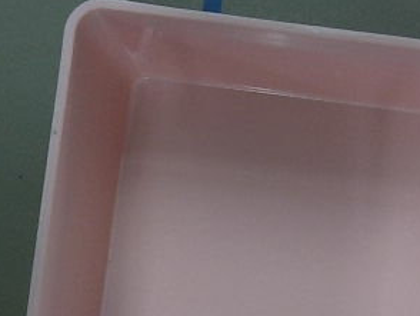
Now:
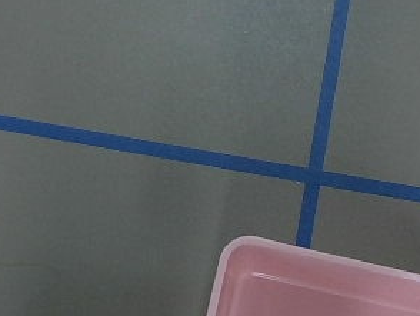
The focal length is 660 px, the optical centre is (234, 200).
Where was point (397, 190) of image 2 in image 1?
out of view
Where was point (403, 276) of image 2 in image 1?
[302, 30]
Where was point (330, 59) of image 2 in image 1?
out of view
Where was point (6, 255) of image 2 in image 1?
out of view
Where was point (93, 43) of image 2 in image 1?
out of view
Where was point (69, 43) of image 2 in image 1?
out of view
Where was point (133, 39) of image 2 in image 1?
out of view
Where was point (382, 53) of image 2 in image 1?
out of view
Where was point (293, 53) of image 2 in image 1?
out of view
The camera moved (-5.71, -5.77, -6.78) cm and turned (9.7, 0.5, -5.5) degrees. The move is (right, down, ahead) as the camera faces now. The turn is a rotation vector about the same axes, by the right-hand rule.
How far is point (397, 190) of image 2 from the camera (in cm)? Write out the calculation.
Match in image 1: out of view, so can't triangulate
Depth ~ 44.8 cm
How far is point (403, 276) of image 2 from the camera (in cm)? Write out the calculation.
Match in image 1: (302, 30)
Lens distortion: small
With the camera's turn undone = (302, 30) rotated by (-9.7, -0.5, 5.5) degrees = (305, 152)
Shift in y = 152 - 276 = -124 px
Pixels from centre = 152 - 200 = -48 px
Depth = (focal length * move down - pixels from centre * move ahead) / shift = (660 * (-5.77) - (-48) * (-6.78)) / (-124) = (-3808.2 - 325.44) / (-124) = -4133.64 / (-124) = 33.3 cm
